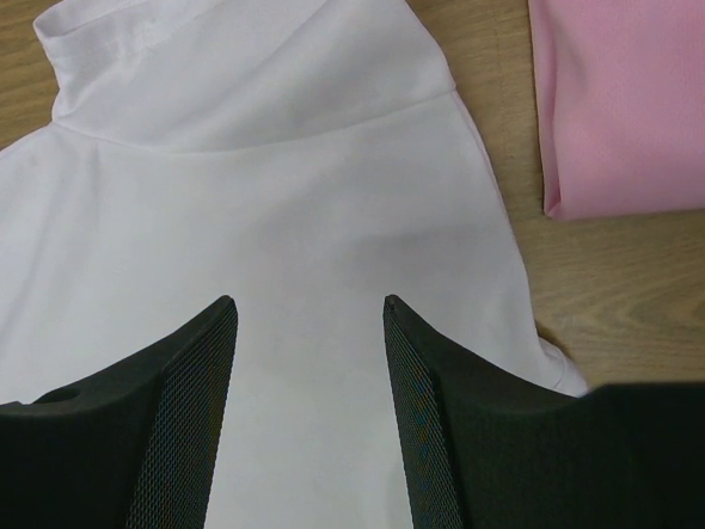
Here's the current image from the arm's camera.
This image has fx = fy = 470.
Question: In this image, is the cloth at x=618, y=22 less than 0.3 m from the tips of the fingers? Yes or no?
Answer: yes

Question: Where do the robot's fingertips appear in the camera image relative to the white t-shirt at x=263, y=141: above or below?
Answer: below

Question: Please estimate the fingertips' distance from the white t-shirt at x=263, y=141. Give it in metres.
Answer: ~0.091 m

